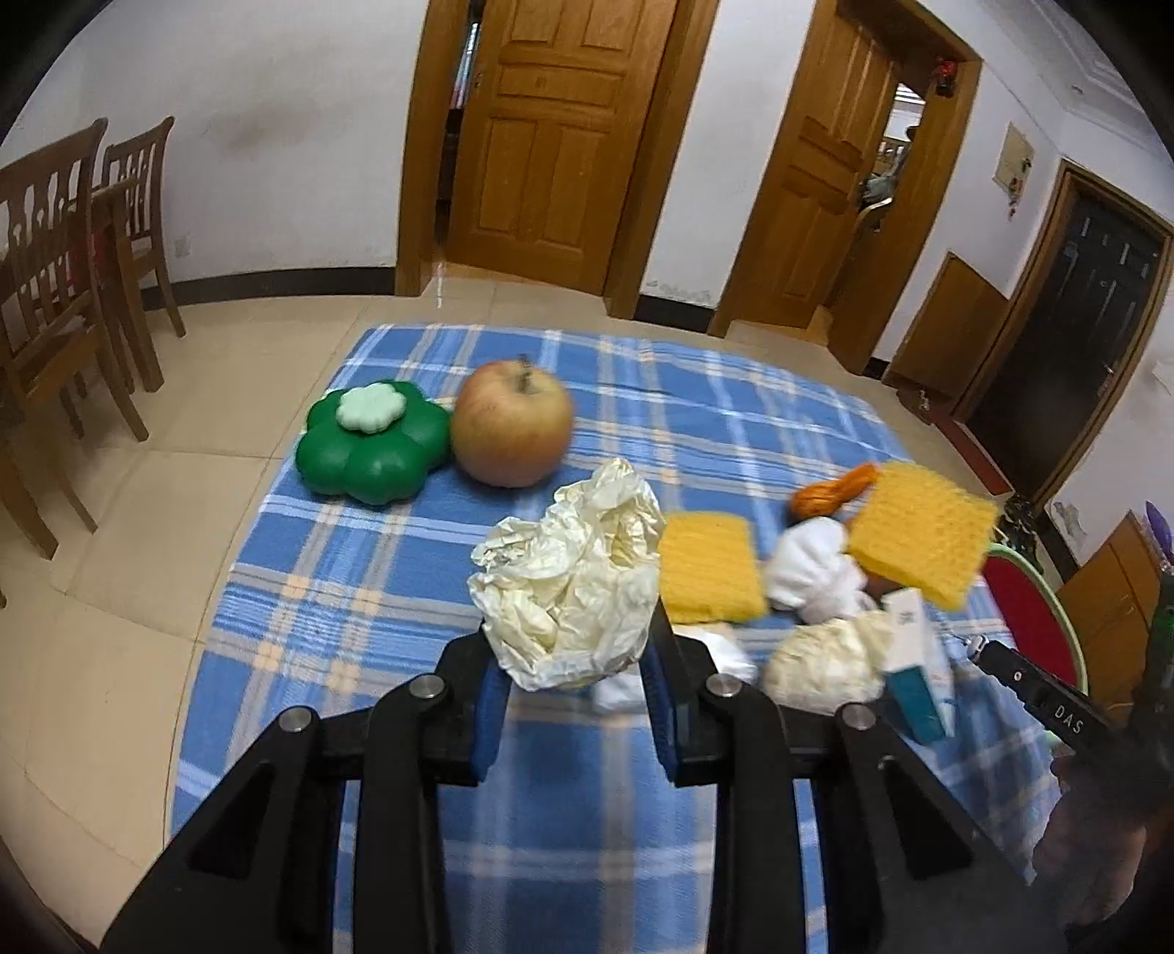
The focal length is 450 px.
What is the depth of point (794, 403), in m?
0.388
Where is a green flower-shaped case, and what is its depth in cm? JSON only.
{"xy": [373, 452], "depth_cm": 21.3}
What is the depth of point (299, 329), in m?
1.352
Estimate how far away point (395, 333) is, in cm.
35.0
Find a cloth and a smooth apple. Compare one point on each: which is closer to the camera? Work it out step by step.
Cloth: at (353, 588), depth ≈ 18.5 cm
Smooth apple: at (512, 424), depth ≈ 21.3 cm
Depths: 18.5 < 21.3
Answer: cloth
